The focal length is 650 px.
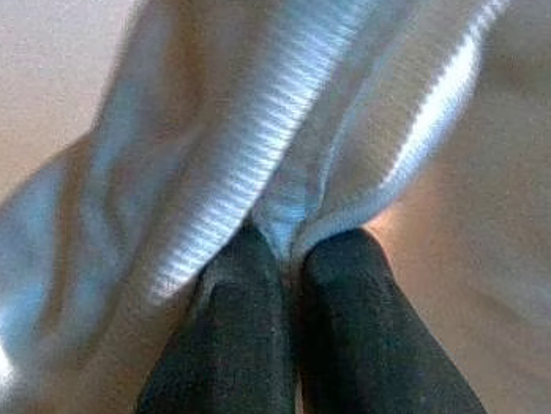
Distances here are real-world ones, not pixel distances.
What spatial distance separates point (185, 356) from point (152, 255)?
0.017 meters

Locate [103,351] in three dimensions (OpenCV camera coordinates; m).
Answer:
(-0.023, 0.020, 0.085)

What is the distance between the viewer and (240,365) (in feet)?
0.208

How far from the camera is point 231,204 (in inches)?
3.02

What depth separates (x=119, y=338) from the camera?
0.082 m

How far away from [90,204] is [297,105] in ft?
0.132

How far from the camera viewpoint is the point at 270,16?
7.2cm

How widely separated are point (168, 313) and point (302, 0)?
4.0cm

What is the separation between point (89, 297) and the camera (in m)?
0.096

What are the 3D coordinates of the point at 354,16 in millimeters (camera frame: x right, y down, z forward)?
(9, -21, 71)

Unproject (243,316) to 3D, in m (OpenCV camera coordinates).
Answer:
(-0.003, 0.012, 0.069)

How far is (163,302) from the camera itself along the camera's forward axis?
79mm

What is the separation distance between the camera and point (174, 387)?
64 millimetres

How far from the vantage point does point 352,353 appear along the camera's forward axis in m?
0.066

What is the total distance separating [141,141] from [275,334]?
39 mm

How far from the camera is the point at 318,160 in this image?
0.264 ft
